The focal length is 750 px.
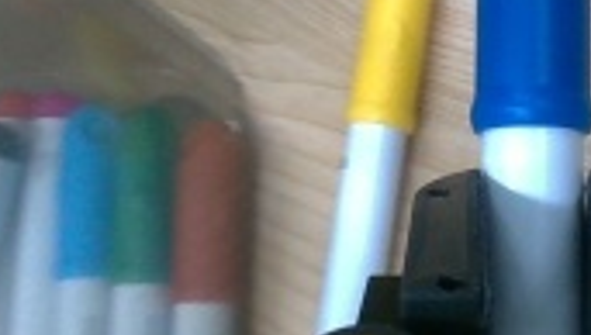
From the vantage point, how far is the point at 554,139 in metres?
0.10

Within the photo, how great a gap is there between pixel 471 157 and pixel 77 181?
0.10 meters

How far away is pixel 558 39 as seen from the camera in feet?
0.32

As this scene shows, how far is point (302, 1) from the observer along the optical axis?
0.22m

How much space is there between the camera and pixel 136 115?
210 millimetres

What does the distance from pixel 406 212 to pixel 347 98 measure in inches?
1.43

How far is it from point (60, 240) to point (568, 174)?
14.9cm

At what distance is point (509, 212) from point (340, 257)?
0.09m

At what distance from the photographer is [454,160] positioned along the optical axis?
0.18m

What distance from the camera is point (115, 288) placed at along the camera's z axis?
202 mm

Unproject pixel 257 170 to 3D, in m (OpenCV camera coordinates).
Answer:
(-0.009, 0.001, 0.213)

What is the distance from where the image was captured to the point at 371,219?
17.8 centimetres

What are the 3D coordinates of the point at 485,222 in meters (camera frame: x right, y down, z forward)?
(0.025, 0.007, 0.098)

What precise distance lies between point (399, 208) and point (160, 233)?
0.06 m

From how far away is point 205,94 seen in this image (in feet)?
0.70

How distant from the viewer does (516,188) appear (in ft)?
0.31

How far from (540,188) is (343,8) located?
0.416 feet

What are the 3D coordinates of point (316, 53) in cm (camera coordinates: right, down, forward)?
(0.7, -3.1, 21.2)
